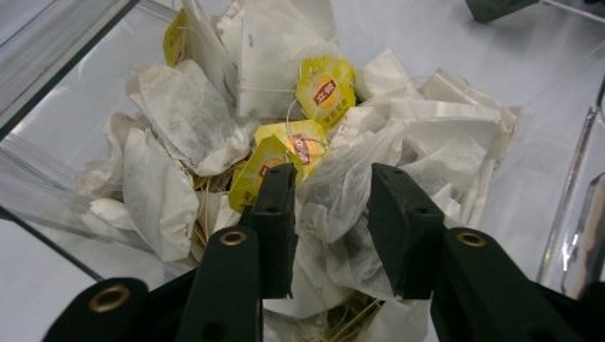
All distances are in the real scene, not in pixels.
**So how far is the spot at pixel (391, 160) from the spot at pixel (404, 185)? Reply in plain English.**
Approximately 39 millimetres.

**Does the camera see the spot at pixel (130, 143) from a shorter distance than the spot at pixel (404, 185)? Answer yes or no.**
no

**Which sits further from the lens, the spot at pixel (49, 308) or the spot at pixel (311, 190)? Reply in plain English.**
The spot at pixel (49, 308) lies farther out.

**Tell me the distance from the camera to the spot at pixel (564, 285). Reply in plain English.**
I'd say 159 millimetres.

